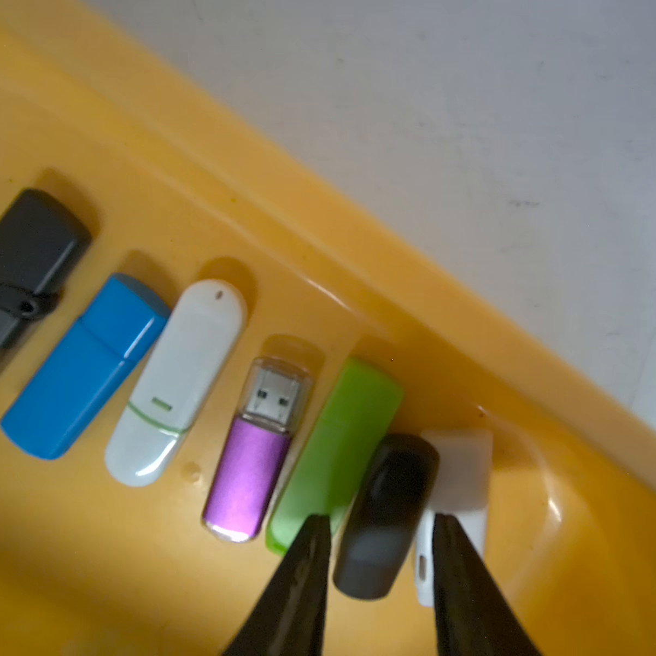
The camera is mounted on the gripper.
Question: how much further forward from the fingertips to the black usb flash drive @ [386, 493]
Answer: 8 millimetres

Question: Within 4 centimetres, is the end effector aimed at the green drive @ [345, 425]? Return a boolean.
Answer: True

